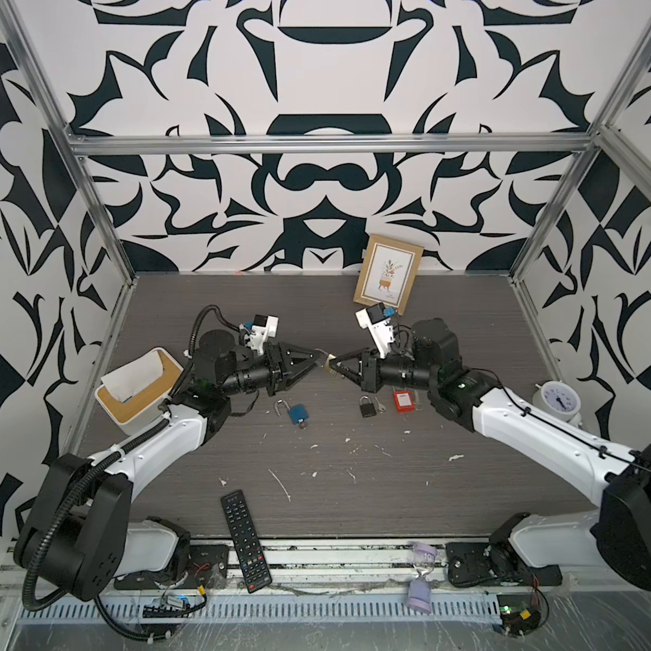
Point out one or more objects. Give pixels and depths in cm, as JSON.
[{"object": "red padlock", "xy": [403, 401], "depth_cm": 96.1}, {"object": "black padlock", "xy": [367, 408], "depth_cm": 96.3}, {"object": "black remote control", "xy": [256, 570], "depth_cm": 73.6}, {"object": "purple hourglass", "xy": [419, 592], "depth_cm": 71.3}, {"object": "blue padlock", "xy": [298, 414], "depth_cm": 95.2}, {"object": "white alarm clock", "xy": [557, 398], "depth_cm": 94.8}]
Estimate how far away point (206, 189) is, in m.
1.066
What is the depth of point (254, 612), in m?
0.714
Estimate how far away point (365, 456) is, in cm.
89.7
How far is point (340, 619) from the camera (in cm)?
70.7
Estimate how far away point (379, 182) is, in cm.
105.6
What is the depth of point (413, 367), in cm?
68.3
